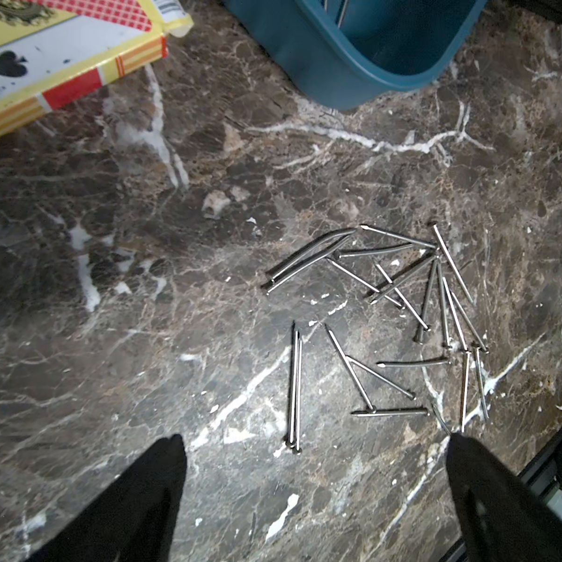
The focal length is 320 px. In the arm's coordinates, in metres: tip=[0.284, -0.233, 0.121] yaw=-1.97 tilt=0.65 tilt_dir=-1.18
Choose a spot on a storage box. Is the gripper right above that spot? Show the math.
Storage box: pixel (343, 63)
Going straight down, the gripper lands at: (233, 360)
Gap right in the image: about 0.037 m
Gap up in the image: about 0.141 m
Image right, in the arm's axes = (cos(yaw), sin(yaw)) = (cos(-1.97), sin(-1.97)) = (-0.389, -0.921)
Image up, in the arm's axes = (-sin(yaw), cos(yaw)) = (0.921, -0.389)
Move = gap right * image right + gap up * image up = 0.037 * (-0.389, -0.921) + 0.141 * (0.921, -0.389) = (0.115, -0.089) m
New position = tip + move = (0.284, -0.233) + (0.115, -0.089) = (0.399, -0.322) m
Distance to move = sqrt(0.115^2 + (-0.089)^2) = 0.145 m
Lined up (within 0.02 m)? 0.145 >= 0.02, so no
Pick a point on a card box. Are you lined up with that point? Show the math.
Card box: pixel (21, 63)
Going straight down, the gripper lands at: (233, 360)
Gap right in the image: about -0.087 m
Gap up in the image: about 0.128 m
Image right, in the arm's axes = (cos(yaw), sin(yaw)) = (cos(-1.97), sin(-1.97)) = (-0.389, -0.921)
Image up, in the arm's axes = (-sin(yaw), cos(yaw)) = (0.921, -0.389)
Move = gap right * image right + gap up * image up = -0.087 * (-0.389, -0.921) + 0.128 * (0.921, -0.389) = (0.152, 0.030) m
New position = tip + move = (0.284, -0.233) + (0.152, 0.030) = (0.436, -0.203) m
Distance to move = sqrt(0.152^2 + 0.030^2) = 0.155 m
Lined up (within 0.02 m)? 0.155 >= 0.02, so no
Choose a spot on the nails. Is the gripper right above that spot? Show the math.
Nails: pixel (411, 307)
Going straight down, the gripper lands at: (233, 360)
Gap right in the image: about 0.137 m
Gap up in the image: about 0.021 m
Image right, in the arm's axes = (cos(yaw), sin(yaw)) = (cos(-1.97), sin(-1.97)) = (-0.389, -0.921)
Image up, in the arm's axes = (-sin(yaw), cos(yaw)) = (0.921, -0.389)
Move = gap right * image right + gap up * image up = 0.137 * (-0.389, -0.921) + 0.021 * (0.921, -0.389) = (-0.034, -0.134) m
New position = tip + move = (0.284, -0.233) + (-0.034, -0.134) = (0.250, -0.367) m
Distance to move = sqrt((-0.034)^2 + (-0.134)^2) = 0.138 m
Lined up (within 0.02 m)? 0.138 >= 0.02, so no
